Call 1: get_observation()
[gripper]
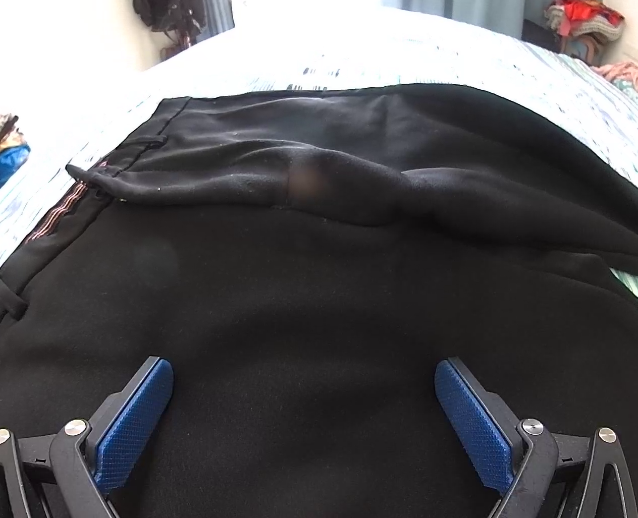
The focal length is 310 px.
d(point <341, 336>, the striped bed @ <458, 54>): 620 mm
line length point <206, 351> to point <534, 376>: 119 mm
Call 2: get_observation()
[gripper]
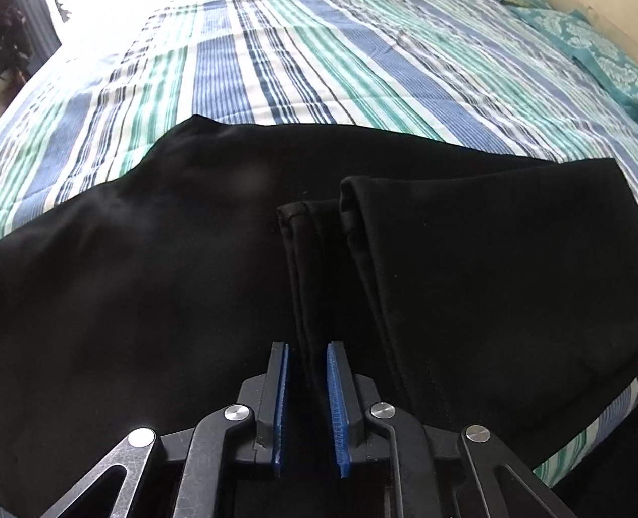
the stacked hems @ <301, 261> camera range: 131 mm
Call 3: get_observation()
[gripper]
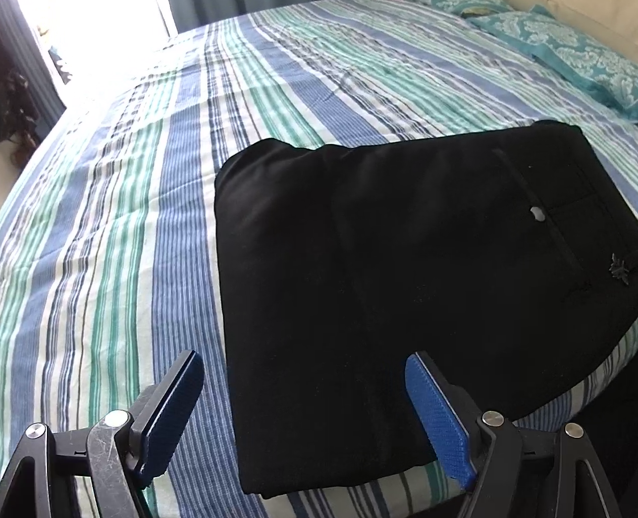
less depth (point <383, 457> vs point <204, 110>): point <383, 457>
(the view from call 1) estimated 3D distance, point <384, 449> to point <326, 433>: 19 mm
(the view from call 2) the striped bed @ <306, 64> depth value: 296 mm
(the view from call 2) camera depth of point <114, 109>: 271 mm
